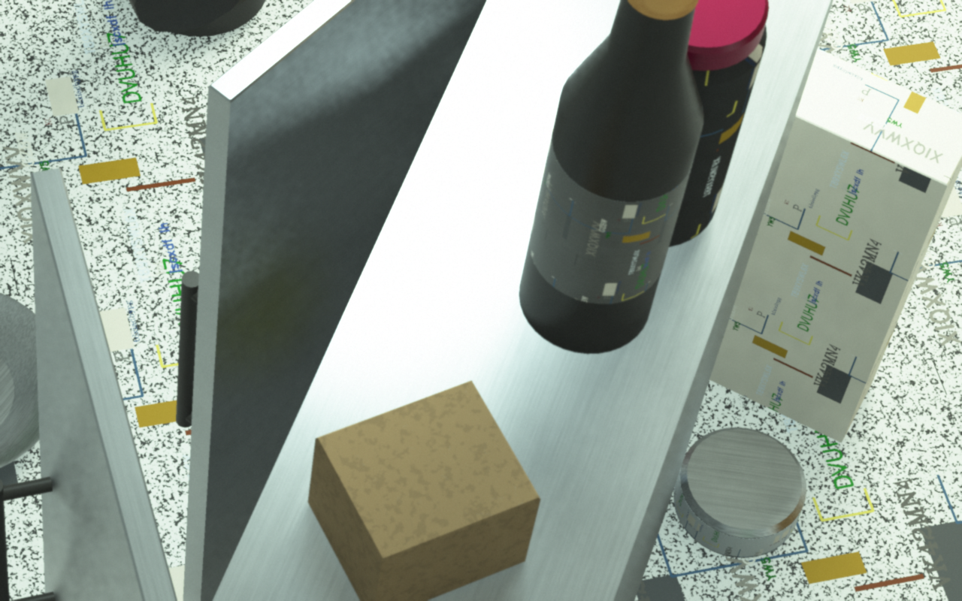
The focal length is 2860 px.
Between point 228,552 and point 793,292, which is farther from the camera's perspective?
point 793,292

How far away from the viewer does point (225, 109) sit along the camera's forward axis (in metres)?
1.33

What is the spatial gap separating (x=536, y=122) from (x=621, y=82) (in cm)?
20.6

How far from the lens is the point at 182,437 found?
190.1cm

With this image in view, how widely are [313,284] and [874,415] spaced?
0.56m

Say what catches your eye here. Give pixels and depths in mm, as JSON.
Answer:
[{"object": "can", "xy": [739, 492], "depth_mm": 1884}]

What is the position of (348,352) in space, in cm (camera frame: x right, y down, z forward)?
(-5.8, 2.3, 125.4)

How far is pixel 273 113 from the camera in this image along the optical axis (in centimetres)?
137.1

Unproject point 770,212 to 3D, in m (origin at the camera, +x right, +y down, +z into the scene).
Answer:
(0.183, -0.056, 1.806)

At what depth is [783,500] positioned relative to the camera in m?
1.88

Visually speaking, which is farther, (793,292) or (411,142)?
(793,292)

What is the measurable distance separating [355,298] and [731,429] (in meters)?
0.68

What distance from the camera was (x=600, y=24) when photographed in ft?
4.51

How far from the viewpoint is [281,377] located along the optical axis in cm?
160.4

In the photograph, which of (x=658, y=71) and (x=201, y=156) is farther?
(x=201, y=156)

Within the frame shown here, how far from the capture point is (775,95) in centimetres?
136.2

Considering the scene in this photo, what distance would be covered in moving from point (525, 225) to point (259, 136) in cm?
15.3

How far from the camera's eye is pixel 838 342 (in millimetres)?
1873
